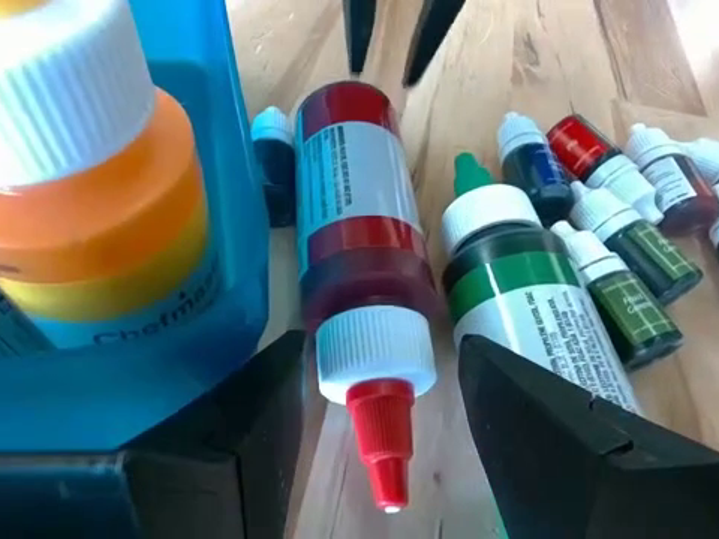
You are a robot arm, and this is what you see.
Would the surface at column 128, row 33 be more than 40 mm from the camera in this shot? yes
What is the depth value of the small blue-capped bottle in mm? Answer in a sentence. The camera is 162 mm from the small blue-capped bottle.
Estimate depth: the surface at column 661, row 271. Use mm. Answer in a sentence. The camera is 148 mm from the surface at column 661, row 271.
